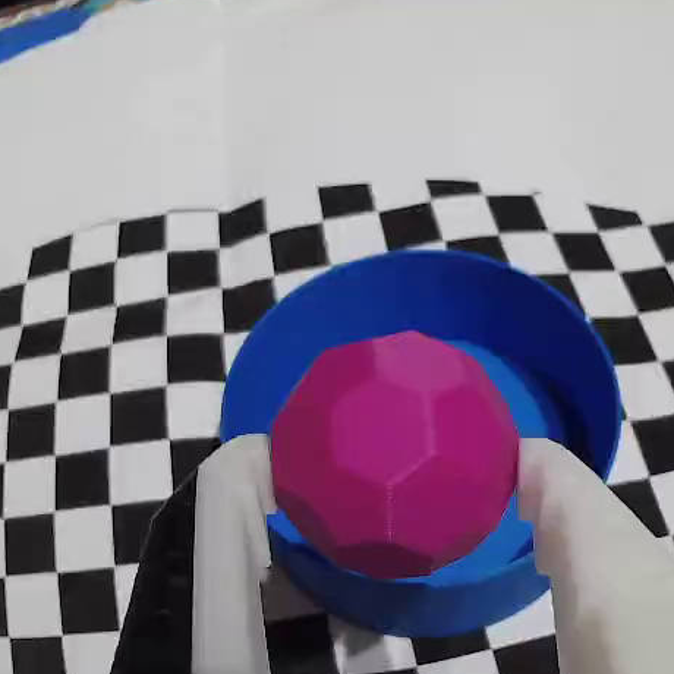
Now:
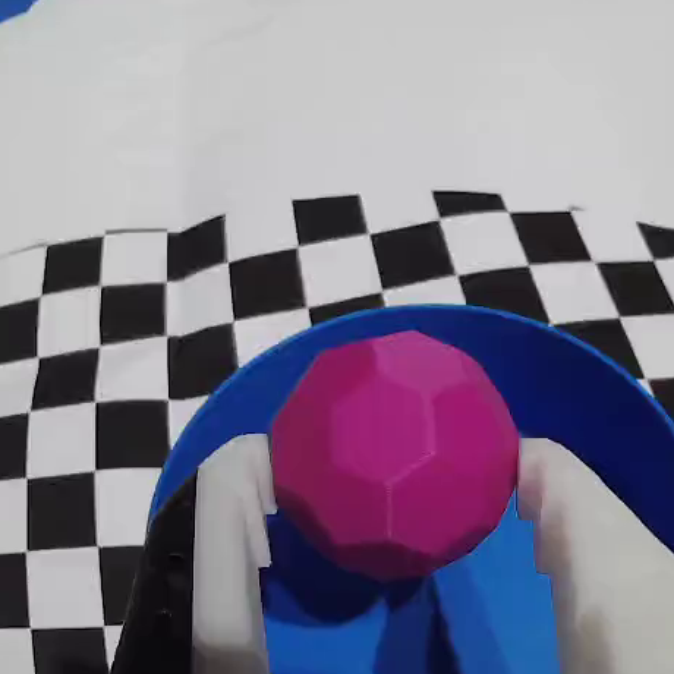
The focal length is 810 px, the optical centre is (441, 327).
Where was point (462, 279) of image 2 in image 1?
[448, 244]
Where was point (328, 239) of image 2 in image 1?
[346, 216]
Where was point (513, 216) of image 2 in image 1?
[488, 198]
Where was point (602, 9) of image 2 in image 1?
[569, 32]
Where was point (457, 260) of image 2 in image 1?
[444, 230]
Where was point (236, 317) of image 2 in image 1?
[276, 272]
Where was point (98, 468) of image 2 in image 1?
[169, 383]
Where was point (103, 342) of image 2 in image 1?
[170, 293]
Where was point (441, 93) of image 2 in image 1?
[434, 104]
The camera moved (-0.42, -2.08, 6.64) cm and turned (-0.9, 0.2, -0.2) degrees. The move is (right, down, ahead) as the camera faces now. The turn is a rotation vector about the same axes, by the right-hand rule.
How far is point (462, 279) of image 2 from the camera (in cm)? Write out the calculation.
In image 1: (448, 244)
Lens distortion: small
Without the rotation = (448, 244) rotated by (0.9, -0.2, 0.2) degrees = (445, 231)
Shift in y = 231 − 279 = -48 px
Pixels from centre = 231 − 327 = -96 px
Depth = (focal length × move down − pixels from centre × move ahead) / shift = (810 × (-2.08) − (-96) × 6.64) / (-48) = (-1684.8 − (-637.44)) / (-48) = -1047.36 / (-48) = 21.8 cm
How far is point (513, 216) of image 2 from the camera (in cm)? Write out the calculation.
In image 1: (488, 198)
Lens distortion: small
Without the rotation = (488, 198) rotated by (0.9, -0.2, 0.2) degrees = (486, 185)
Shift in y = 185 − 216 = -31 px
Pixels from centre = 185 − 327 = -142 px
Depth = (focal length × move down − pixels from centre × move ahead) / shift = (810 × (-2.08) − (-142) × 6.64) / (-31) = (-1684.8 − (-942.88)) / (-31) = -741.92 / (-31) = 23.9 cm
